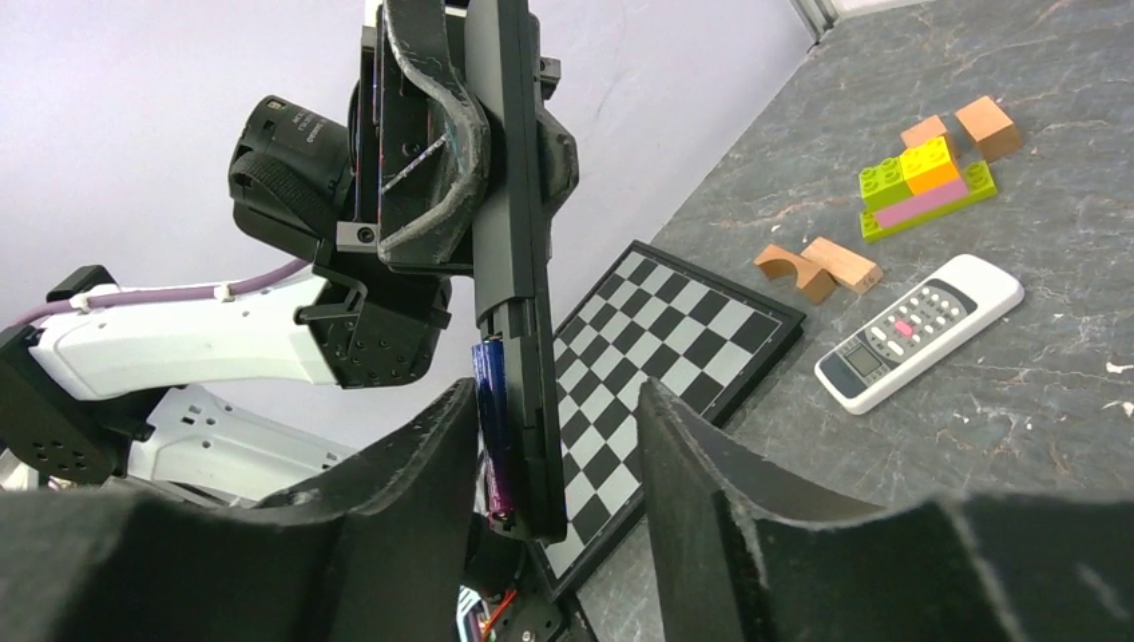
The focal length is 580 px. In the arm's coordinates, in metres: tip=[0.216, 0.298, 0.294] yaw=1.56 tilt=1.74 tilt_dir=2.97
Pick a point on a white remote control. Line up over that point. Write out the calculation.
White remote control: pixel (970, 293)
Going straight down, the gripper lands at: (557, 387)
Error right in the picture ~ 0.127 m
Error up in the picture ~ 0.204 m
Picture right, in the arm's axes = (cos(yaw), sin(yaw)) = (cos(1.56), sin(1.56)) = (0.011, 1.000)
Picture up, in the arm's axes = (-sin(yaw), cos(yaw)) = (-1.000, 0.011)
Move = error right * picture right + error up * picture up = 0.127 * (0.011, 1.000) + 0.204 * (-1.000, 0.011) = (-0.203, 0.129) m
New position = tip + move = (0.216, 0.298) + (-0.203, 0.129) = (0.013, 0.427) m
Length of the move = sqrt((-0.203)**2 + 0.129**2) = 0.241 m
Lined up to begin with (within 0.02 m)? 0.241 >= 0.02, so no
